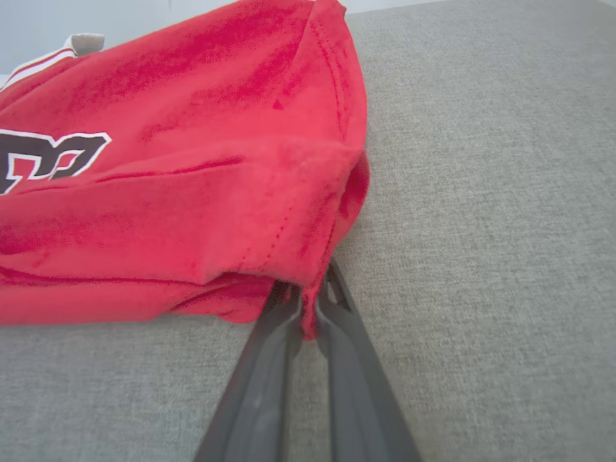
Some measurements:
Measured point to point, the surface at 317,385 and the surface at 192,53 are 199 mm apart.
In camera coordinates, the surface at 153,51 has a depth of 196 mm.
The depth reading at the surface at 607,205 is 125 mm.
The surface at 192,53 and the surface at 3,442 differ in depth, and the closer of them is the surface at 3,442.
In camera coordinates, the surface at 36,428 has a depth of 106 mm.
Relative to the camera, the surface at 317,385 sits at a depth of 101 mm.
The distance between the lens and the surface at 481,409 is 90 mm.
